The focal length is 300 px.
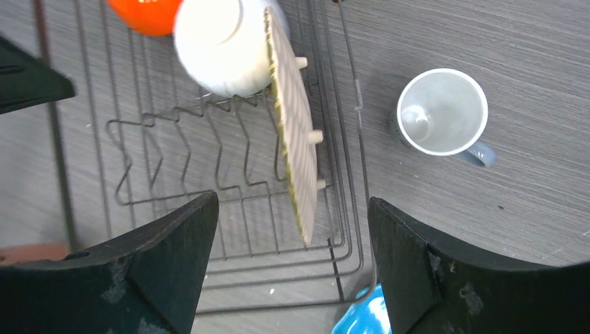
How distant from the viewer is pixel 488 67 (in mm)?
312

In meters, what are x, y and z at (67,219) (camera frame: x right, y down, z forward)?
(-0.295, 0.066, 0.383)

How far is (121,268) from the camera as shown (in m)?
0.069

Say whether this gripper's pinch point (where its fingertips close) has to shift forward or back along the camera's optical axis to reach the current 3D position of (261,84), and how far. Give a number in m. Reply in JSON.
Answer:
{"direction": "forward", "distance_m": 0.146}

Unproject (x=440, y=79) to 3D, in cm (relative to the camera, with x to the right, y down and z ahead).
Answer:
(11.7, -7.2, 24.4)

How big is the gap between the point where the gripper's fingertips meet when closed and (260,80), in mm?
176

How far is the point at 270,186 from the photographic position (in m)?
0.345

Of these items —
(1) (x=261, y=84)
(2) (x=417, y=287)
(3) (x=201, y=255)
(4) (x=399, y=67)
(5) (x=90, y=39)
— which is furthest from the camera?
(5) (x=90, y=39)

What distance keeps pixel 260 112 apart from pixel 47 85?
7.53 inches

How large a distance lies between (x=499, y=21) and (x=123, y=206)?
0.475 metres

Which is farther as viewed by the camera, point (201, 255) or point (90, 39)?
point (90, 39)

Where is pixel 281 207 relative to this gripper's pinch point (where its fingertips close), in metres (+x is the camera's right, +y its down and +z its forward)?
(-0.014, 0.028, 0.194)

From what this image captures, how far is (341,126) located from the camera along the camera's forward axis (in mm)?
332

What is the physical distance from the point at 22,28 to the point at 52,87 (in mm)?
284

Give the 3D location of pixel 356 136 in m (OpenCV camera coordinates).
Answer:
(0.066, -0.034, 0.332)

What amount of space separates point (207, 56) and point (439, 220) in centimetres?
28.6

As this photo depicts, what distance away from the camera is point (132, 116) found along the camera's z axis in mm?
369

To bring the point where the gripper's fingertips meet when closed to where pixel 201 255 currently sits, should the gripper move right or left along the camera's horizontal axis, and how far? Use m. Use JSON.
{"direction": "left", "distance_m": 0.037}

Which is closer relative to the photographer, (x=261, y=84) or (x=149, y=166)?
(x=261, y=84)

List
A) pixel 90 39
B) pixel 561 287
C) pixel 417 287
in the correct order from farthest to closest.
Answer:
pixel 90 39 > pixel 417 287 > pixel 561 287

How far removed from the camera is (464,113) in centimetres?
25.1

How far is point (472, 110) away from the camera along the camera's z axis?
0.242m

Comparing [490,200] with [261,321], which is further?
[261,321]

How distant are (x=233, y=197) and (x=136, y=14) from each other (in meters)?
0.216

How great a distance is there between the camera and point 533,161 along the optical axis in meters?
0.307

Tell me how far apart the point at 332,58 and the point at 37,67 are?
0.844 feet

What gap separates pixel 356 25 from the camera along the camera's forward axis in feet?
1.085
